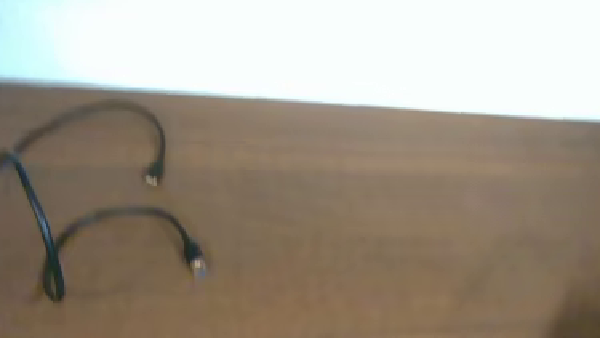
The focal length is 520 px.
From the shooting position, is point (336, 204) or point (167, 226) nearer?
point (167, 226)

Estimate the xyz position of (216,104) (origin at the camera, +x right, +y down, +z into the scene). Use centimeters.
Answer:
(-10.6, -8.2, 70.6)

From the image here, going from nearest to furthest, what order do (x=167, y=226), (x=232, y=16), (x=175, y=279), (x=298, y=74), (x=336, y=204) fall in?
(x=175, y=279) < (x=167, y=226) < (x=336, y=204) < (x=232, y=16) < (x=298, y=74)

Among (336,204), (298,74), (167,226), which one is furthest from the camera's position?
(298,74)

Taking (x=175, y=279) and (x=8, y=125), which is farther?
(x=8, y=125)

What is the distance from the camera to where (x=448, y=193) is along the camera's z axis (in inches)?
25.20

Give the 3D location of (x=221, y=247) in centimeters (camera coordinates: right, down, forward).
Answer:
(-7.7, 7.9, 53.0)

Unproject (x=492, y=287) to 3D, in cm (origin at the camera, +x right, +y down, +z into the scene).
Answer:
(20.7, 12.8, 53.4)

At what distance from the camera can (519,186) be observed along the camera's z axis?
2.199ft

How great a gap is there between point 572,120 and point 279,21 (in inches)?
19.93

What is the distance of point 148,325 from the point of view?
454 millimetres

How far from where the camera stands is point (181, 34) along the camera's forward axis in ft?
2.185

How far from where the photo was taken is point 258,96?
0.734m

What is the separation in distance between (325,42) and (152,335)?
0.422 metres

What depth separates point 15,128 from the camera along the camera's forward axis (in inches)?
24.25

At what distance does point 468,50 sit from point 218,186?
0.395 meters

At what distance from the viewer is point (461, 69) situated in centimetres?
73.9

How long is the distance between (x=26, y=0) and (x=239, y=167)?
29.3cm

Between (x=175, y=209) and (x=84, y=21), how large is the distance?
0.842ft

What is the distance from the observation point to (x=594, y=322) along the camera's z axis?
0.516m

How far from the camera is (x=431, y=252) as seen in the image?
561 mm

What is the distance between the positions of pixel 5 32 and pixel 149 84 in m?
0.161

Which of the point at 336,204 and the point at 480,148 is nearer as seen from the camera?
the point at 336,204
